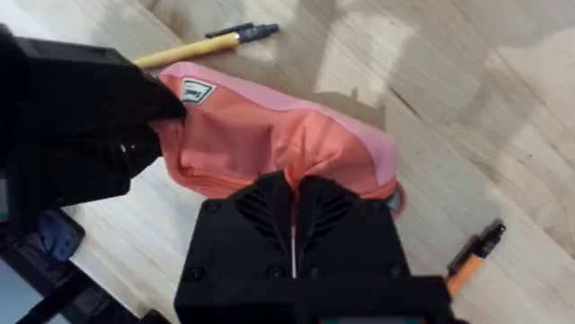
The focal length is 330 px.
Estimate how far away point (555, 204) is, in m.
0.25
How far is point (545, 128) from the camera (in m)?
0.24
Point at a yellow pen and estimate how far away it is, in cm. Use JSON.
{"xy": [244, 32], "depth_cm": 26.1}
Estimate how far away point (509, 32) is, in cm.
22.2
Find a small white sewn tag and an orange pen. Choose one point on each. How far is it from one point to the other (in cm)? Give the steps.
Small white sewn tag: at (196, 89), depth: about 23.7 cm
Orange pen: at (480, 247), depth: about 27.4 cm
Offset across the image: about 25.8 cm
Depth offset = 27.4 - 23.7 = 3.7 cm
Total distance = sqrt(offset across the image^2 + depth offset^2) = sqrt(25.8^2 + 3.7^2) = 26.1 cm
